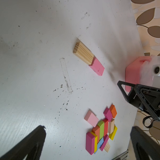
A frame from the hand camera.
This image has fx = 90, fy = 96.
- the wood block at (83, 53) left-right offset from the fingertips: left 0.013 m
- TCP vertical move in camera frame for the wood block at (83, 53): up
- the wood block at (83, 53) depth along approach from fingertips: 0.171 m
